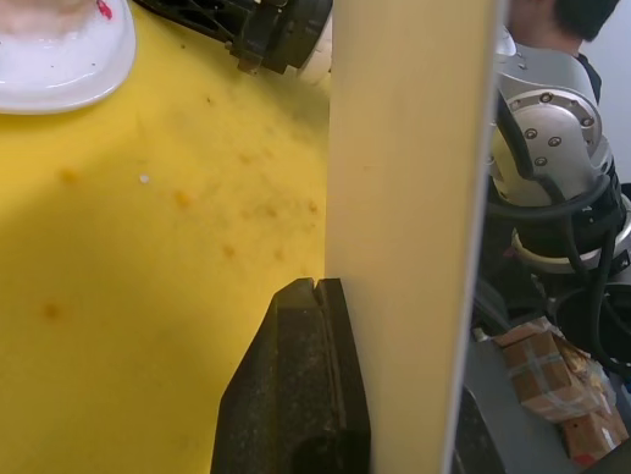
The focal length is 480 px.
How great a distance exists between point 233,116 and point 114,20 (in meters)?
0.062

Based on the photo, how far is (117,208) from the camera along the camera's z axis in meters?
0.143

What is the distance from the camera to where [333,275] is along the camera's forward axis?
0.089 meters

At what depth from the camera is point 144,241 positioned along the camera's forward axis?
144 millimetres

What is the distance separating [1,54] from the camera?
0.401 ft

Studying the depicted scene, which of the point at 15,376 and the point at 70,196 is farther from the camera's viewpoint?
the point at 70,196

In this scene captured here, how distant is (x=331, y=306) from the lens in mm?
75

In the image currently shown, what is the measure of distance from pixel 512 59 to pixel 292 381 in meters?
0.215

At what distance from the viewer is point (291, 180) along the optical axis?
0.713 ft

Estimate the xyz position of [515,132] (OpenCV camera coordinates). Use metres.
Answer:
(0.091, -0.047, 0.223)

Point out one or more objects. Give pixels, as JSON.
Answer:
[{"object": "matchbox", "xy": [410, 243]}]

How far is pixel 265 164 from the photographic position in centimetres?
20.9

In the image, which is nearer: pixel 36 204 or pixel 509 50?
pixel 36 204

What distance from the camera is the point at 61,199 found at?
132mm

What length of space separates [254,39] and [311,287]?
0.157 m

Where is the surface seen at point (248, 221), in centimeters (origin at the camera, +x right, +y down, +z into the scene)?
(-2.6, -0.6, 18.4)

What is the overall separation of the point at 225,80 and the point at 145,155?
0.071m

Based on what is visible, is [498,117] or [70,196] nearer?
[70,196]
